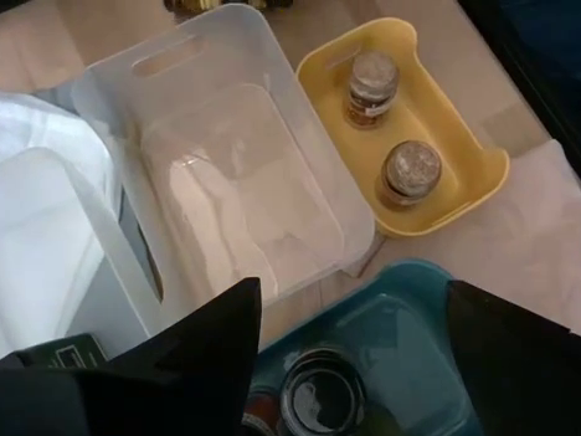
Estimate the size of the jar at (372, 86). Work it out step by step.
True span ~ 5.9 cm
Opposite edges: (365, 128), (379, 52)
Span in the image = sqrt((379 - 365)**2 + (128 - 52)**2) = 77 px
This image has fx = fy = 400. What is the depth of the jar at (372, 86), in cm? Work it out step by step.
Depth = focal length * true span / span in the image = 400 * 5.9 / 77 = 30.6 cm
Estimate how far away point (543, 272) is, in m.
0.304
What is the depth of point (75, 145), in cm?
32.3
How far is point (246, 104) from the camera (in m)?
0.345
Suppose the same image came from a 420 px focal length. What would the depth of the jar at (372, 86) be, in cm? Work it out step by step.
Depth = focal length * true span / span in the image = 420 * 5.9 / 77 = 32.2 cm
